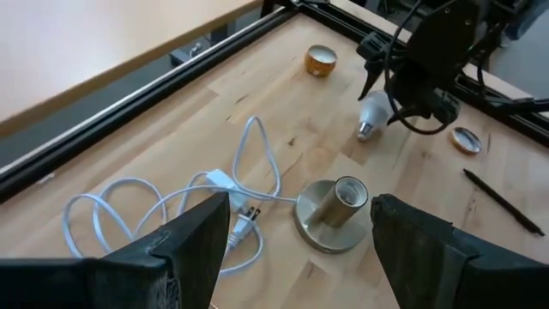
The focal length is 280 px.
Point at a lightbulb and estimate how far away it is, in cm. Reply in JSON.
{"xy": [375, 110], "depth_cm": 46.8}
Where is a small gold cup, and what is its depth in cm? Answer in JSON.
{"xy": [322, 60], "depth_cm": 52.8}
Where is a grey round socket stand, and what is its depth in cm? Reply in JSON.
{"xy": [334, 210], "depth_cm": 32.3}
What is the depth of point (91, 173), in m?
0.348
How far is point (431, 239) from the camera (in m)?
0.068
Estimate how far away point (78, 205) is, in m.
0.324
